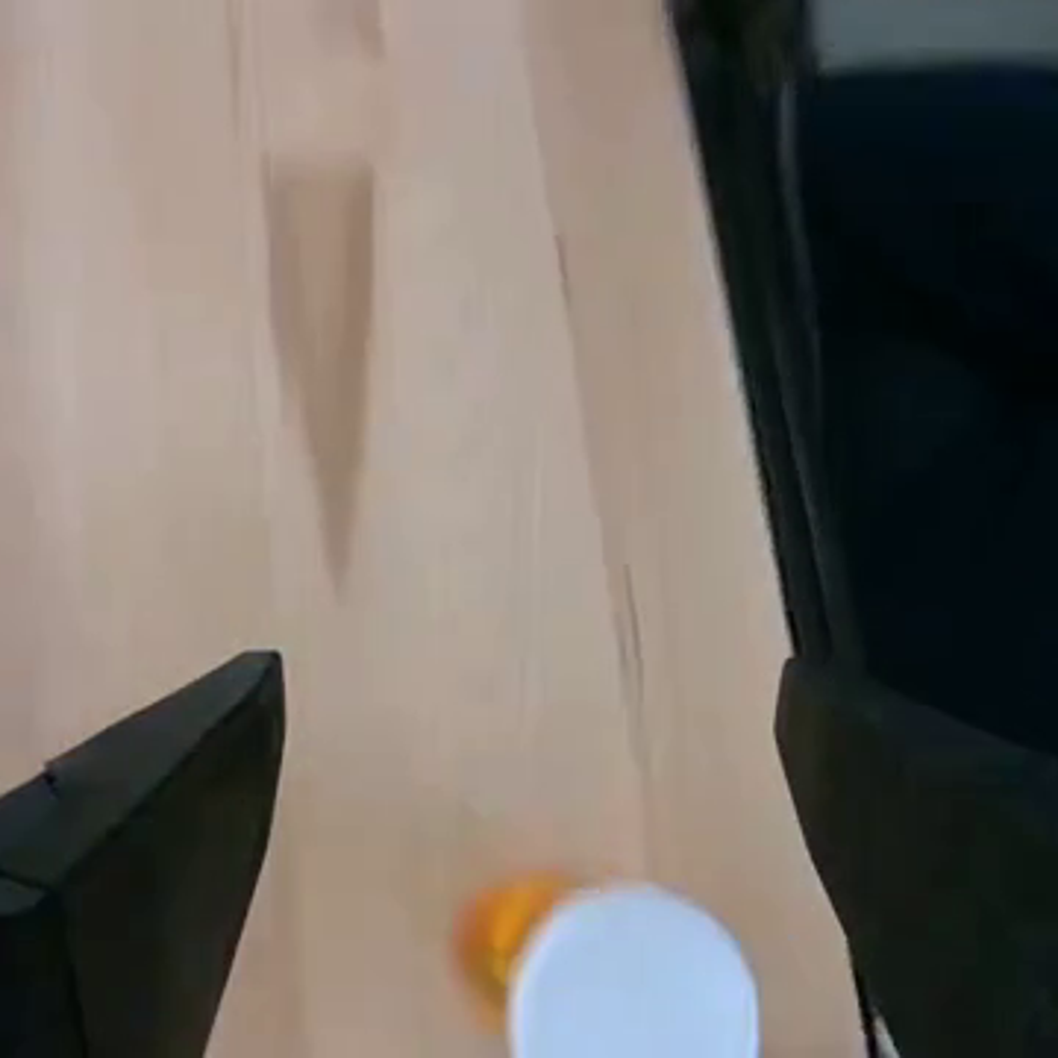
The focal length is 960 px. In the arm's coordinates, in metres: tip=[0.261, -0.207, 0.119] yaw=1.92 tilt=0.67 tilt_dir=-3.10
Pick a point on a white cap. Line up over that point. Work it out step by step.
White cap: pixel (630, 988)
Where the gripper would land: (368, 766)
Error right in the image ≈ 0.051 m
Error up in the image ≈ -0.049 m
Image right, in the arm's axes = (cos(yaw), sin(yaw)) = (cos(1.92), sin(1.92)) = (-0.342, 0.940)
Image up, in the arm's axes = (-sin(yaw), cos(yaw)) = (-0.940, -0.342)
Move = error right × image right + error up × image up = 0.051 × (-0.342, 0.940) + (-0.049) × (-0.940, -0.342) = (0.029, 0.065) m
Goal = tip + move = (0.261, -0.207) + (0.029, 0.065) = (0.290, -0.142) m
Distance to move = √(0.029² + 0.065²) = 0.071 m
Already lined up (within 0.02 m)? 0.071 ≥ 0.02, so no
